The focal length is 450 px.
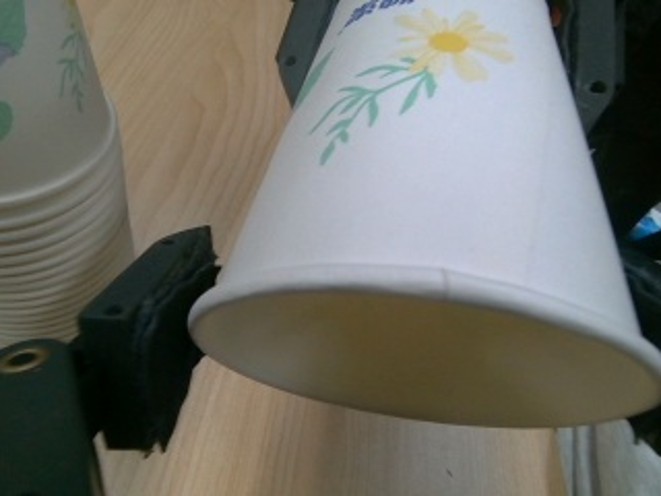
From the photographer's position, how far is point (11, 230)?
132 millimetres

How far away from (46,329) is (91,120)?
0.092m

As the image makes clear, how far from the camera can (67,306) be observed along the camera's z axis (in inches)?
6.81

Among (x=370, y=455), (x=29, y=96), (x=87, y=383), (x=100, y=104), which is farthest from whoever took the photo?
(x=370, y=455)

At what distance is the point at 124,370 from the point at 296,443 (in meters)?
0.155

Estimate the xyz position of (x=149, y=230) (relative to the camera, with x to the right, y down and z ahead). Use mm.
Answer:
(-101, -10, 252)

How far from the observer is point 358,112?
67 mm

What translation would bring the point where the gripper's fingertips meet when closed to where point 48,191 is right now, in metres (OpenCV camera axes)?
(-0.094, -0.019, 0.020)

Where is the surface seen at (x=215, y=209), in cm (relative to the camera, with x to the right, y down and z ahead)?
(-6.9, -2.3, 27.2)

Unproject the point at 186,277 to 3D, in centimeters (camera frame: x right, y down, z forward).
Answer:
(-2.5, 0.5, 7.9)

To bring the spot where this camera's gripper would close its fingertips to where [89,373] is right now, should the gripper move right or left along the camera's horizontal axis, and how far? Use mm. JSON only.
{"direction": "left", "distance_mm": 46}

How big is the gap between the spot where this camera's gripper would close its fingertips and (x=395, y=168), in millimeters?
54

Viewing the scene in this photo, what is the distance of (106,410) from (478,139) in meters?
0.067

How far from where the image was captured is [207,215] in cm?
26.8

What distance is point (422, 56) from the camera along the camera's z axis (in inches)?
2.75

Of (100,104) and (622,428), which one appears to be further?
(622,428)

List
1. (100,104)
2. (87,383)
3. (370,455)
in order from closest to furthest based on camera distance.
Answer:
1. (87,383)
2. (100,104)
3. (370,455)

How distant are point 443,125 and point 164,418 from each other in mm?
64

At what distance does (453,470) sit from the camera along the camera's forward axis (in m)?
0.213

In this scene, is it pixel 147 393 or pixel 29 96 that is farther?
pixel 29 96

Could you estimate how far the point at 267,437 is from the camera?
0.201m

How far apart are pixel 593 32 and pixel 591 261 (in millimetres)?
80

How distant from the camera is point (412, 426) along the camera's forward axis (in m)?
0.221

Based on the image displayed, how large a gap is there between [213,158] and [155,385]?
247 mm

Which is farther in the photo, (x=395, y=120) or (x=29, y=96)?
(x=29, y=96)

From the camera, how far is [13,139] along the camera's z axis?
0.381 ft

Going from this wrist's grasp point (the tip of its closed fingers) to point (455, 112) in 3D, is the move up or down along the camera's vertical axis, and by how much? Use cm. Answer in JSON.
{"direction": "up", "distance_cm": 2.1}
